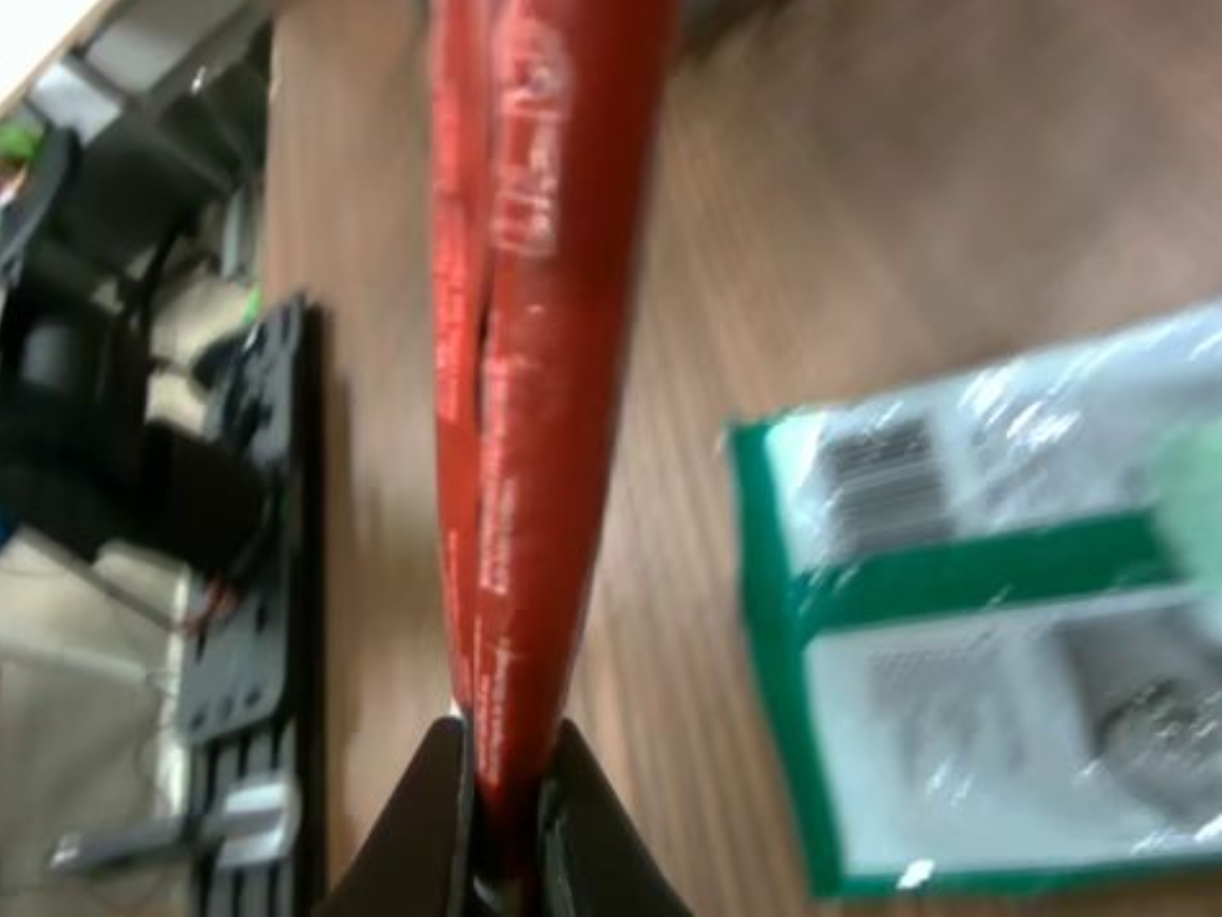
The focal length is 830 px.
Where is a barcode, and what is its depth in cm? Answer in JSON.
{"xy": [887, 508], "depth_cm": 23.4}
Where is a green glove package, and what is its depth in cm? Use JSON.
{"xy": [1041, 523], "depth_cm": 21.3}
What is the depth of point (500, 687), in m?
0.076
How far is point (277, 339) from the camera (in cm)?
45.6
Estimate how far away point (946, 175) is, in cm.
28.5
